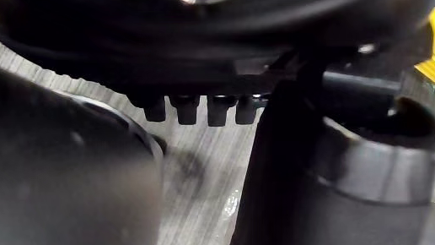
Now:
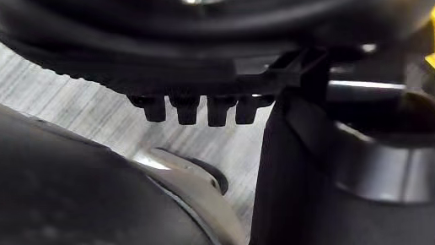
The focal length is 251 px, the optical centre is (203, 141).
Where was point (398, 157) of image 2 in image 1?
moved
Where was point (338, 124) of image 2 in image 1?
on the gripper
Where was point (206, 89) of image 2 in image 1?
on the gripper
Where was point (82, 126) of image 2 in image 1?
out of view
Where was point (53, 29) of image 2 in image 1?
on the gripper
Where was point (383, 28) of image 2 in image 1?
on the gripper
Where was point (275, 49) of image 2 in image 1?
on the gripper
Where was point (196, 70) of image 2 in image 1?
on the gripper
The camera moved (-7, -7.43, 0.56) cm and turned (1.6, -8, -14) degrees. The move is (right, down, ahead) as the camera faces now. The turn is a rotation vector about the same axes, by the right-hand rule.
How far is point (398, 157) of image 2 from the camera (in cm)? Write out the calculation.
In image 1: it moved, so can't triangulate
Depth ~ 3.9 cm
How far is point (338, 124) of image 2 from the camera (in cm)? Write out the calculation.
In image 1: it moves with the camera, so can't triangulate
Depth ~ 4.4 cm
